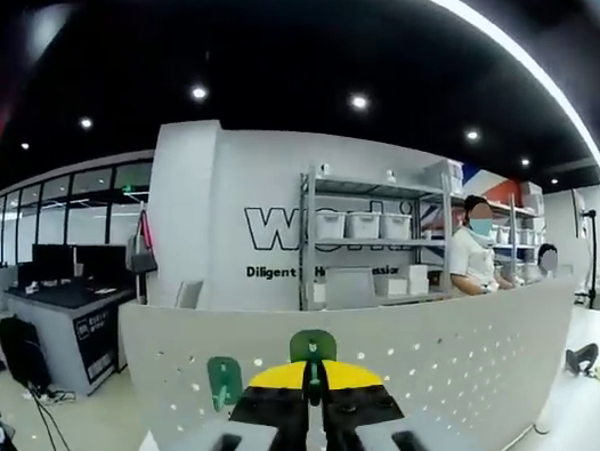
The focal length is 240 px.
The spot at pixel 398,217 sits 2.17m from the camera.
Measured from the camera, the farther of the spot at pixel 194,225 and the spot at pixel 363,125 is the spot at pixel 363,125.
The estimated depth of the spot at pixel 373,151 from the camera is 2.89m.
Of the spot at pixel 129,199 and the spot at pixel 459,399, the one farther from the camera is the spot at pixel 129,199.
The camera is separated from the spot at pixel 438,163 by 2.52m.
The estimated distance from the spot at pixel 363,125 to the spot at pixel 194,225 is 2.38m.
